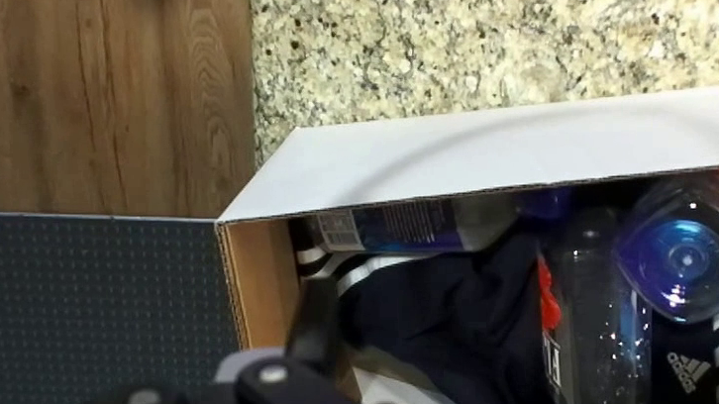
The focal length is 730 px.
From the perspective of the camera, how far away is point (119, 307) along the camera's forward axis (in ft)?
5.216

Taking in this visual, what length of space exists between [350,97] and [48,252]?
118.0 cm

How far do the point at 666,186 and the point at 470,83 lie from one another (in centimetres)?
26.4

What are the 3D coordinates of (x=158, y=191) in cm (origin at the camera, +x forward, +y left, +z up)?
(152.5, 41.1, 2.0)

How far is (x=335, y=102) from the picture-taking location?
0.597 metres

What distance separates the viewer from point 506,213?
1.424 ft

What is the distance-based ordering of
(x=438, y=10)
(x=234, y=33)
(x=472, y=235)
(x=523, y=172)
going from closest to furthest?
(x=523, y=172)
(x=472, y=235)
(x=438, y=10)
(x=234, y=33)

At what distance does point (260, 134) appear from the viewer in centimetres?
60.9

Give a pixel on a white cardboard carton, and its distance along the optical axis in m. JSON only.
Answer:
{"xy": [518, 146], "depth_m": 0.421}

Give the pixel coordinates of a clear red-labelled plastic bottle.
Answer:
[600,338]

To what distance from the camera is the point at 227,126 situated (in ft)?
4.859

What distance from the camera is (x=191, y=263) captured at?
5.097 ft

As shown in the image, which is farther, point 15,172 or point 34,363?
point 34,363

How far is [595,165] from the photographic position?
1.164 ft

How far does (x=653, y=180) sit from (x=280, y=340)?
23.3cm

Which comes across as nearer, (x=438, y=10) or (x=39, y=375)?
(x=438, y=10)

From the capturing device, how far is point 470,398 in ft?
1.713

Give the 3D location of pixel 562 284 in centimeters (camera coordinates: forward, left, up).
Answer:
(43.6, -12.4, -5.1)

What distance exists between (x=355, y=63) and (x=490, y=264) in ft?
0.676
